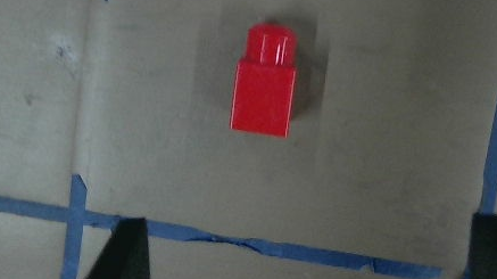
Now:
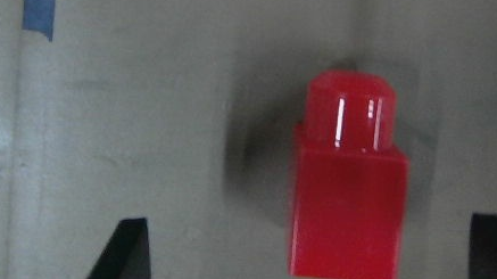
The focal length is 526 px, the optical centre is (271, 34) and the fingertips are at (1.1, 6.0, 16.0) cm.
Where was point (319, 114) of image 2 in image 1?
[252, 45]
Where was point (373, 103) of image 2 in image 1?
[281, 40]
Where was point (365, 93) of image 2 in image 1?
[277, 35]
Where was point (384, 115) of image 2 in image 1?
[287, 47]
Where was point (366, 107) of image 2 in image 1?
[277, 42]
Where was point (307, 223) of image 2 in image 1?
[240, 101]
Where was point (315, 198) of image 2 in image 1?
[245, 88]
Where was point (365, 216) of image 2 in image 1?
[271, 99]
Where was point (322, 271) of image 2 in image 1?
[248, 127]
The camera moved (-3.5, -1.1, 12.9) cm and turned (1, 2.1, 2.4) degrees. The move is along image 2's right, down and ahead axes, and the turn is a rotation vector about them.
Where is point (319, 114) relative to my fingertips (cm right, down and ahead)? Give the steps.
In image 1: (252, 45)
Lens distortion: small
Corrected for the turn = (252, 45) rotated by (-1, -2.1, -2.4) degrees = (233, 55)
Parallax in x = 233 - 319 = -86 px
Pixels from centre = 233 - 271 = -38 px
Depth = (focal length × move right - pixels from centre × move ahead) / parallax = (526 × (-3.5) - (-38) × 12.9) / (-86) = (-1841 - (-490.2)) / (-86) = -1350.8 / (-86) = 15.7 cm
Right of the camera = (x - centre x) × depth / focal length = (319 - 271) × 15.7 / 526 = 1.4 cm
Down from the camera = (y - centre y) × depth / focal length = (114 - 34) × 15.7 / 526 = 2.4 cm
Offset = (right, down, depth) - fingertips = (1.4, 2.4, 15.7) - (1.1, 6.0, 16.0) = (0.3, -3.6, -0.3) cm
If I closed now, would that point be between the fingertips? no
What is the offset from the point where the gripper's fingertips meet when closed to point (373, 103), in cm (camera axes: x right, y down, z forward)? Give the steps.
In image 1: (281, 40)
Lens distortion: small
Corrected for the turn = (281, 40) rotated by (-1, -2.1, -2.4) degrees = (262, 49)
Parallax in x = 262 - 373 = -111 px
Pixels from centre = 262 - 271 = -9 px
Depth = (focal length × move right - pixels from centre × move ahead) / parallax = (526 × (-3.5) - (-9) × 12.9) / (-111) = (-1841 - (-116.1)) / (-111) = -1724.9 / (-111) = 15.5 cm
Right of the camera = (x - centre x) × depth / focal length = (373 - 271) × 15.5 / 526 = 3.0 cm
Down from the camera = (y - centre y) × depth / focal length = (103 - 34) × 15.5 / 526 = 2.0 cm
Offset = (right, down, depth) - fingertips = (3.0, 2.0, 15.5) - (1.1, 6.0, 16.0) = (1.9, -4.0, -0.5) cm
If I closed now, would that point be between the fingertips? no
